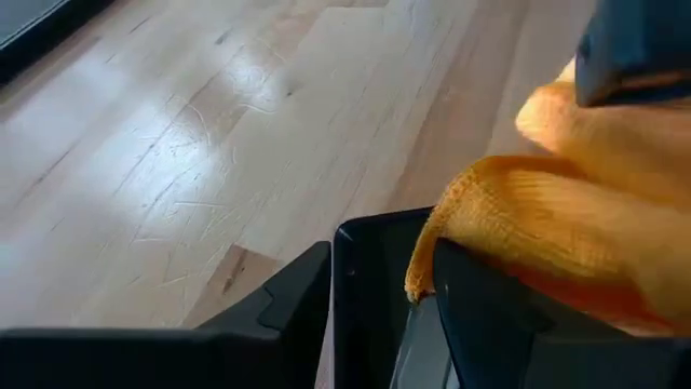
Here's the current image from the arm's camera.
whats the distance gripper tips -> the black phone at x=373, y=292 0.5 in
